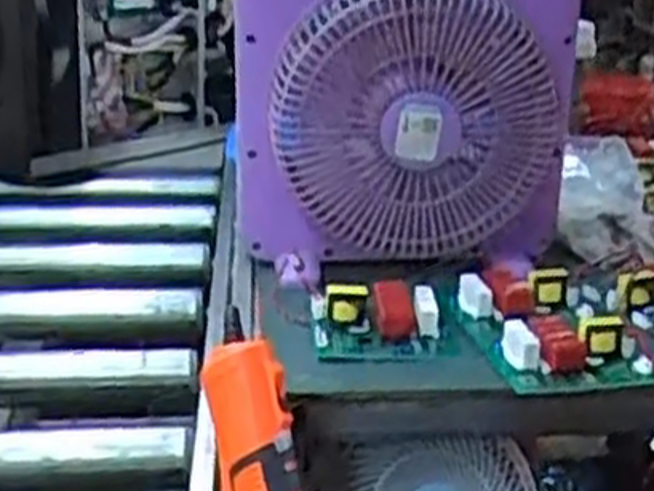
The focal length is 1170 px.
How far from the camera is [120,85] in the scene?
4.984ft

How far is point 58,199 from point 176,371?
18.72 inches

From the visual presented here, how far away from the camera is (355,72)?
1017 mm

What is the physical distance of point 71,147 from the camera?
4.802 ft

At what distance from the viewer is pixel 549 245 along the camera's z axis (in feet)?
3.87

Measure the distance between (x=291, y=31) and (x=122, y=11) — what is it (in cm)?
50.6

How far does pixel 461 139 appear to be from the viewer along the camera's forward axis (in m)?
1.06

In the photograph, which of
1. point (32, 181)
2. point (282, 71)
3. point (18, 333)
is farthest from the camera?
point (32, 181)

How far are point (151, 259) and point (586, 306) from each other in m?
0.49

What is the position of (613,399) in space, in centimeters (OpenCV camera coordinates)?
(22.4, 12.0, 90.6)

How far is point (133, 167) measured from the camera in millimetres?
1512

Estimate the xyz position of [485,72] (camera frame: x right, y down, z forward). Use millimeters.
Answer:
(143, -156, 1053)

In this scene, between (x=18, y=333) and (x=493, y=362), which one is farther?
(x=18, y=333)

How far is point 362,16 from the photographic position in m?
1.02

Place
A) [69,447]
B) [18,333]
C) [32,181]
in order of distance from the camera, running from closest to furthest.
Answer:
[69,447] < [18,333] < [32,181]

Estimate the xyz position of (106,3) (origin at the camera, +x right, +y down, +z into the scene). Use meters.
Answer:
(-0.273, -0.299, 1.480)

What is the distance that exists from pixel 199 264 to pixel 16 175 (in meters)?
0.29

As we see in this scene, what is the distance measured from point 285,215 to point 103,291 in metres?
0.20

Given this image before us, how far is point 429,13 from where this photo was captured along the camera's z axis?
3.373ft

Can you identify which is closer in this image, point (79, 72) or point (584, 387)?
point (584, 387)

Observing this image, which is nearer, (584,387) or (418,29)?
(584,387)

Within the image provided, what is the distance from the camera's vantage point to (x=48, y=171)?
1446 millimetres

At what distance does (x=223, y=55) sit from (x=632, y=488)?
801mm
